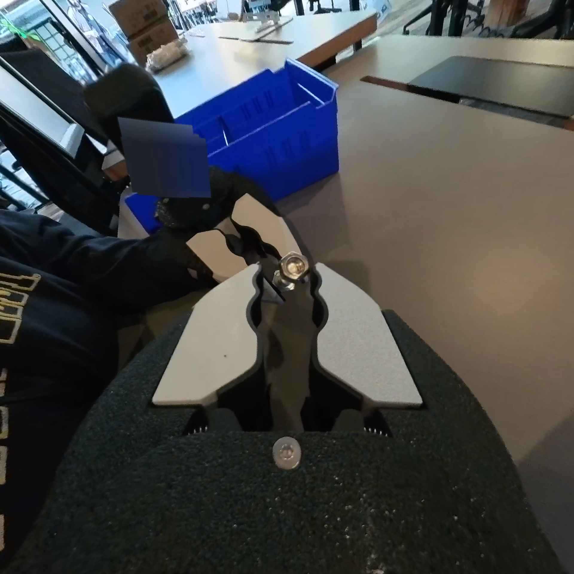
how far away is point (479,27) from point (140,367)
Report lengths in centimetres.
around 336.4 cm

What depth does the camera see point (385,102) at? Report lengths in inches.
around 16.5 in

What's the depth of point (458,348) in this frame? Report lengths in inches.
around 7.2 in

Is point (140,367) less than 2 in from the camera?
no

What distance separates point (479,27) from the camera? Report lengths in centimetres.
around 201.2 cm

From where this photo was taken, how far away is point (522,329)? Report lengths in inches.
around 6.9 in

